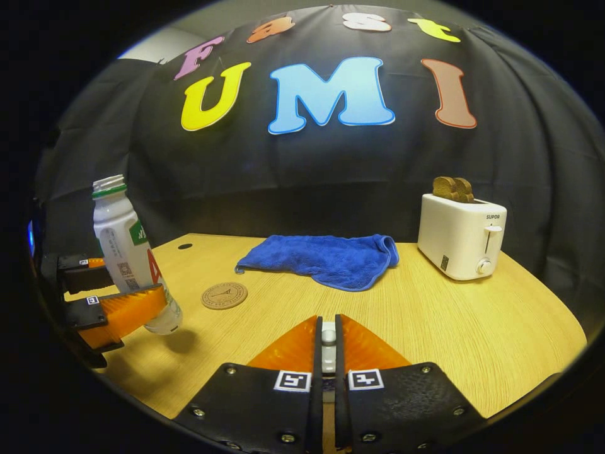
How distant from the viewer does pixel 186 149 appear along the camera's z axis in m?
0.673

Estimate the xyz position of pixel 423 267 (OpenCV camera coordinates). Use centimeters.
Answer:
(27.3, 10.3, 38.8)

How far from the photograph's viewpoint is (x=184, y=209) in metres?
0.762

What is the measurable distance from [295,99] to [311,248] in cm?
52.5

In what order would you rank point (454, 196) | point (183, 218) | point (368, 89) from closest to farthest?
point (454, 196), point (368, 89), point (183, 218)

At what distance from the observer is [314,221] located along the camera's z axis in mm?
624

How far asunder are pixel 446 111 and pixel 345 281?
0.635m

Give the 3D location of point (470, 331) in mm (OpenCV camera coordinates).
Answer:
(221, 160, 163)

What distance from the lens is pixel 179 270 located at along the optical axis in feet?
1.467

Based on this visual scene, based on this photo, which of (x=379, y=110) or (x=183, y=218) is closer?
(x=379, y=110)

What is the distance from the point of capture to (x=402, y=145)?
1.577 feet

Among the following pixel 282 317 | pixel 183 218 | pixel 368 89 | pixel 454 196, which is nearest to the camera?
pixel 282 317

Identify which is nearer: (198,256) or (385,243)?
(385,243)

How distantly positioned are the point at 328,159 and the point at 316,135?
0.093m

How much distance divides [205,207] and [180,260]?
28.7 cm

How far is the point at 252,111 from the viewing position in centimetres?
57.4

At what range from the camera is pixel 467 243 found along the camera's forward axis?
269mm

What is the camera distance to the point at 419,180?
498 millimetres

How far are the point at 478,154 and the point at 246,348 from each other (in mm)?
780

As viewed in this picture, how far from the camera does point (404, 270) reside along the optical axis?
0.386 metres

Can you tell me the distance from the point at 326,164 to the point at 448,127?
0.413m

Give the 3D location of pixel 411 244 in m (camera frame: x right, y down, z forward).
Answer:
(0.327, 0.058, 0.544)
